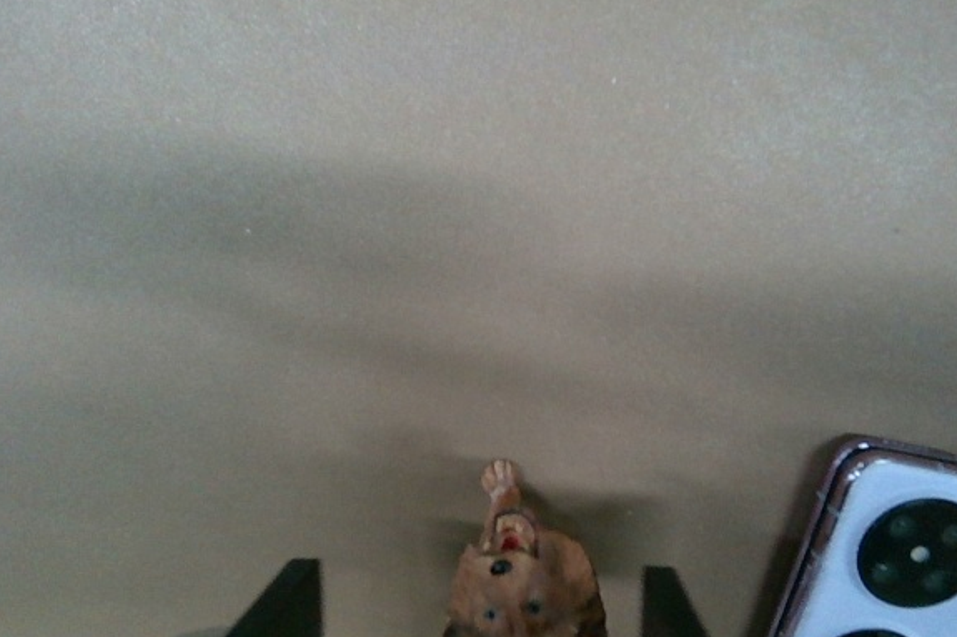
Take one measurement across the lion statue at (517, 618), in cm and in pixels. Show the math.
True size ≈ 3.0 cm
Opposite edges: (450, 607), (606, 633)
Size in pixels = √((606 − 450)² + (633 − 607)²) = 158 px
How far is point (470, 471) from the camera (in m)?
0.179
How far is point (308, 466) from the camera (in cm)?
18.2
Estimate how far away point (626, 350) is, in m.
0.166
